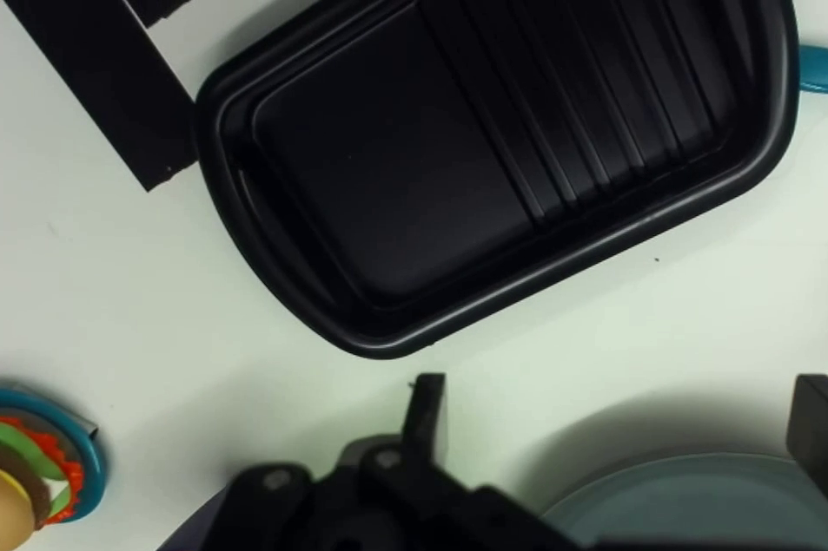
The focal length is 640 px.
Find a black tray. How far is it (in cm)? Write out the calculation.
Pixel: (453, 144)
Edge pixels: (206, 178), (761, 178)
Size in the image = 761 - 206 = 555 px
Actual size ~ 24.7 cm
Depth = focal length * actual size / size in the image = 640 * 24.7 / 555 = 28.5 cm
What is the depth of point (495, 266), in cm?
31.8
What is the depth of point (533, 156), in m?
0.302
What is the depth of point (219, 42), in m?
0.296
